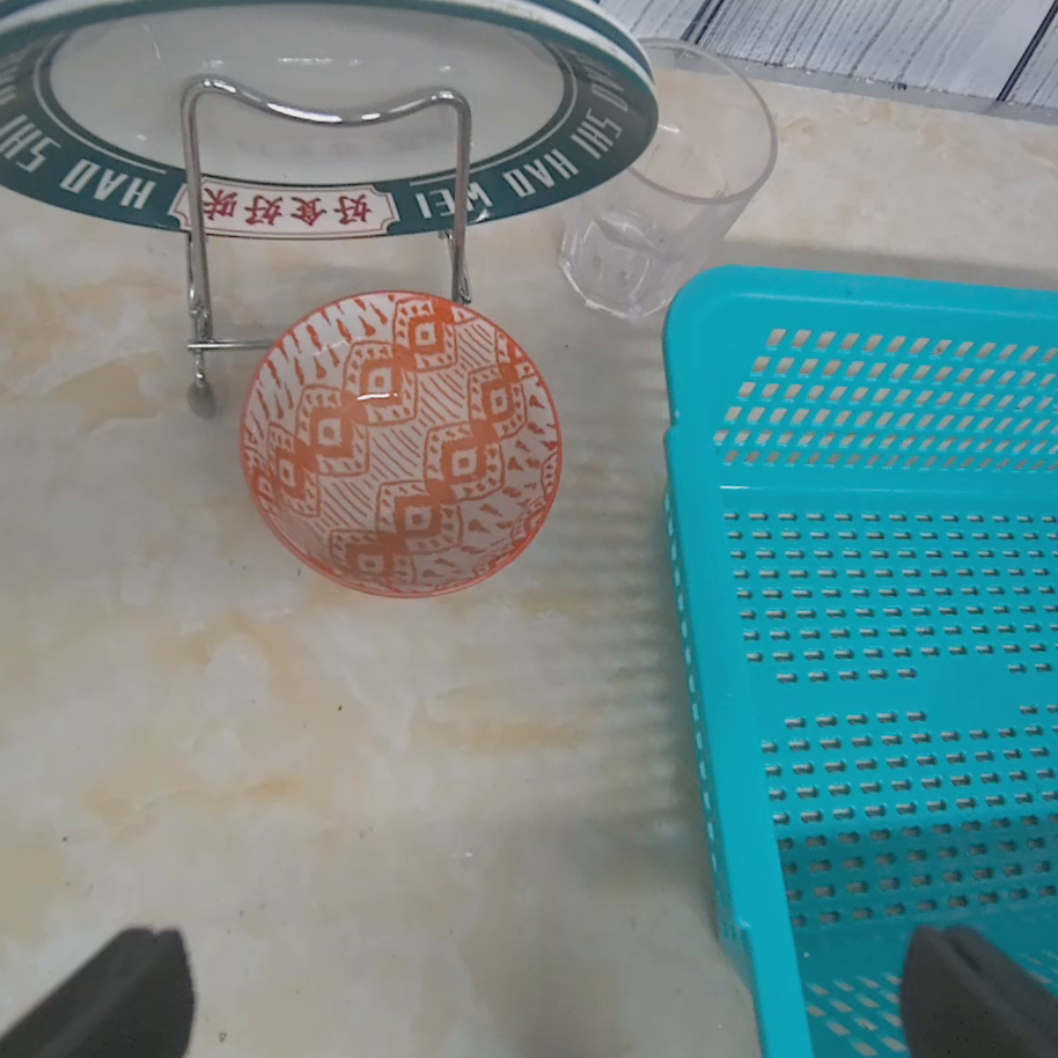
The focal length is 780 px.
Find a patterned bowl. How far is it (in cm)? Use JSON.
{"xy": [399, 417], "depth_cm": 32.9}
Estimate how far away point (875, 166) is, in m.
0.468
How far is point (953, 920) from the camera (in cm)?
31.7
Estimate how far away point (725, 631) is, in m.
0.231
